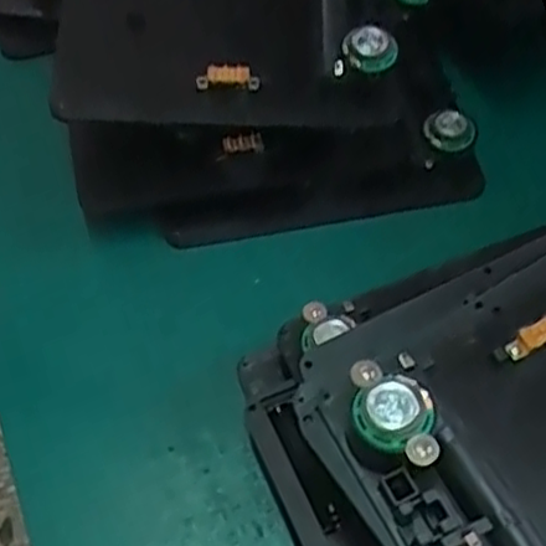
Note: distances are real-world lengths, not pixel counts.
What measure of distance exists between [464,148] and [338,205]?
0.177 feet

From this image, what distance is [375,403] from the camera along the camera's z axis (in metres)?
0.212

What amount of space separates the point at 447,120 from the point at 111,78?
13.2cm

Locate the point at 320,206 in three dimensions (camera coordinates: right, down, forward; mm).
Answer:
(19, -27, 339)

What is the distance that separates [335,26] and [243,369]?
0.134 metres

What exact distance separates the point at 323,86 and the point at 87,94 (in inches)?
3.46

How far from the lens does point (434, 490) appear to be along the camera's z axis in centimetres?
20.6

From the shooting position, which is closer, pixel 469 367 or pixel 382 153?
pixel 469 367

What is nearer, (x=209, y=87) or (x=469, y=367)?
(x=469, y=367)

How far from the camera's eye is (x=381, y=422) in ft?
0.689

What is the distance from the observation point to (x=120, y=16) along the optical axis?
32.2 centimetres

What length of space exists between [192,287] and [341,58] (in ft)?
0.338

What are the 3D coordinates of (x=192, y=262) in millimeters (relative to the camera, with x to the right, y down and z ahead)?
(-32, -4, 332)

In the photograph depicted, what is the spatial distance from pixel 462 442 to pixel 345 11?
182mm

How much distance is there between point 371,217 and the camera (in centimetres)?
34.0

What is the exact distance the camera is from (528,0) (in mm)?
337

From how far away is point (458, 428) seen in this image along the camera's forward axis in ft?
0.703

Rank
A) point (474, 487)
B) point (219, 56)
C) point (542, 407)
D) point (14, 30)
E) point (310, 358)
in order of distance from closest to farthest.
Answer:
point (474, 487)
point (542, 407)
point (310, 358)
point (219, 56)
point (14, 30)

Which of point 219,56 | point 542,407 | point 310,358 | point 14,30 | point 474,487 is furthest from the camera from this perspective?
point 14,30

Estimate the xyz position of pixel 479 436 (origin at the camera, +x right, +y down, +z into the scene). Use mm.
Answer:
(53, 42, 215)

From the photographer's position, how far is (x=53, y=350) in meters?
0.310

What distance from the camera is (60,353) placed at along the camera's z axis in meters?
0.311

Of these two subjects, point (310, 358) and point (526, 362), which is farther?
point (310, 358)
